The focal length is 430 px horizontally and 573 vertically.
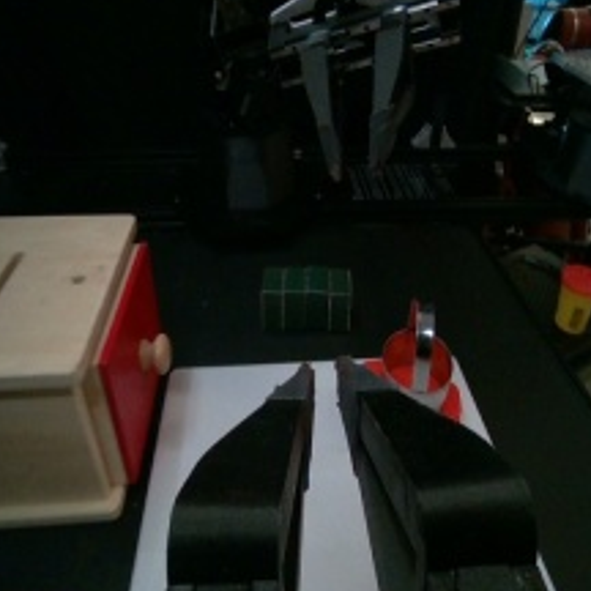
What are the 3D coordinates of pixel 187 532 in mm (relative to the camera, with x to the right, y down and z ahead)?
(-18, 29, 71)

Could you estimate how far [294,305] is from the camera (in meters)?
0.427

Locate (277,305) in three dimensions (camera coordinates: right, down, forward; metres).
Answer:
(-0.017, 0.007, 0.428)

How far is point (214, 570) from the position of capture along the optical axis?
0.227 ft

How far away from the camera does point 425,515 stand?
0.069m

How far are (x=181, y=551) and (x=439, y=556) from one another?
0.139 ft

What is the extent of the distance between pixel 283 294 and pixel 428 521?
0.357 metres

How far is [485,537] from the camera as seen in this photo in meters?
0.069

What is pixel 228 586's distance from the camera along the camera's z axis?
0.228ft

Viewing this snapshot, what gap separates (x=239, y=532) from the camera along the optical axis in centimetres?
7.0

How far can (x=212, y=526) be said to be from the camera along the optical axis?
0.232ft

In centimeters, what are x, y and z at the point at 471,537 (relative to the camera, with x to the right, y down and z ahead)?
(2.9, 3.0, 6.9)

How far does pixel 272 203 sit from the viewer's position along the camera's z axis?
0.559 m

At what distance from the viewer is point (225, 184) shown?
21.60 inches
